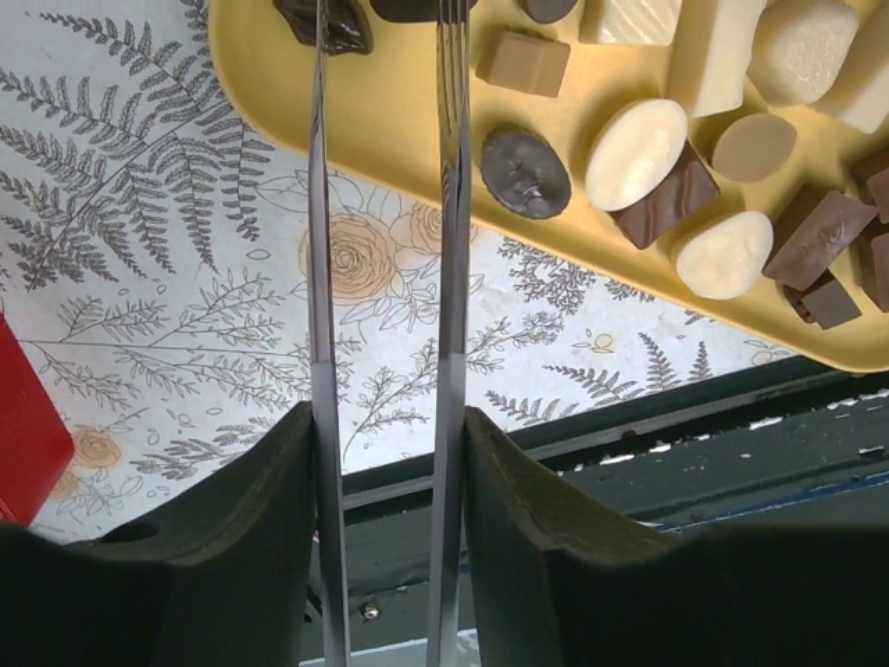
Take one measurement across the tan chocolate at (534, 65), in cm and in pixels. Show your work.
True span: about 2.5 cm
Edges: (487, 54), (564, 72)
Span in the image = sqrt((564 - 487)^2 + (72 - 54)^2) = 79 px
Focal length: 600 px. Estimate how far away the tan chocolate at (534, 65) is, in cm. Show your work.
Depth = focal length * true span / span in the image = 600 * 2.5 / 79 = 19.0 cm
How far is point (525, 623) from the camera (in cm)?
7.0
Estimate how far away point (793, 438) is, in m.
0.29
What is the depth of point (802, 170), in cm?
21.4
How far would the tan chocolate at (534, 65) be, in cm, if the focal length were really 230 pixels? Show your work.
Depth = focal length * true span / span in the image = 230 * 2.5 / 79 = 7.3 cm
